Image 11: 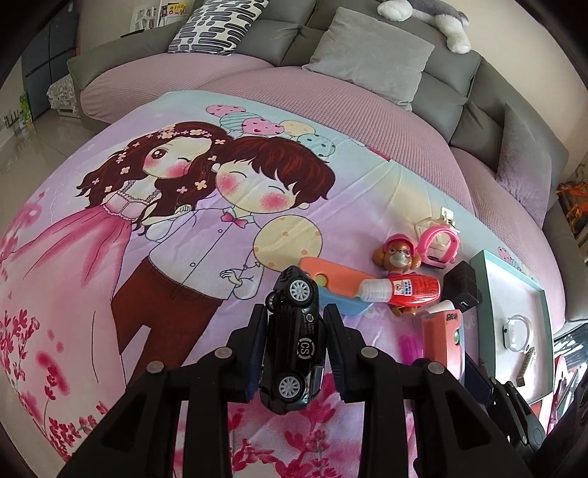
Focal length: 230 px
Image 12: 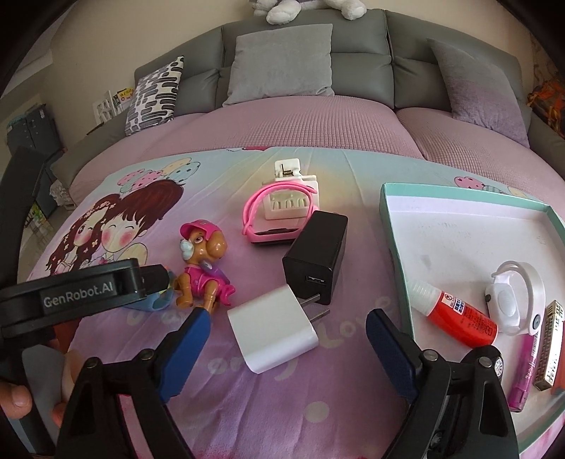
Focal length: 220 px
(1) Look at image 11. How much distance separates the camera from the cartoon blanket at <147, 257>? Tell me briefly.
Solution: Estimated at 6.5 inches.
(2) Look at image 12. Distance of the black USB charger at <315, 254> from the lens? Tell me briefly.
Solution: The black USB charger at <315, 254> sits about 4.9 inches away.
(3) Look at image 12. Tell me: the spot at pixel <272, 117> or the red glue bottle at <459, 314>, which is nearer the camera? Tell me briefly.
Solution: Going with the red glue bottle at <459, 314>.
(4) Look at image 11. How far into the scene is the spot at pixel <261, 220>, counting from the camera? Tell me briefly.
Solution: Approximately 8.5 inches.
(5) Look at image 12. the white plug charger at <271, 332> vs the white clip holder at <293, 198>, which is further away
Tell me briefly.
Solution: It would be the white clip holder.
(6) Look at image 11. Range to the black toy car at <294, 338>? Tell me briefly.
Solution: The depth is 3.8 inches.
